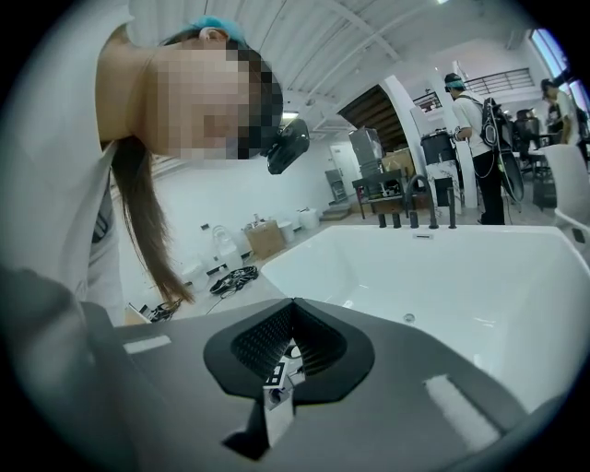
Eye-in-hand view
nearest to cam (pixel (223, 281)|pixel (337, 224)): Pixel (223, 281).
3D distance between pixel (337, 224) and pixel (273, 182): 1.93 m.
farther one between pixel (273, 182) and pixel (207, 163): Pixel (273, 182).
pixel (300, 202) distance to camera: 3.85 m.
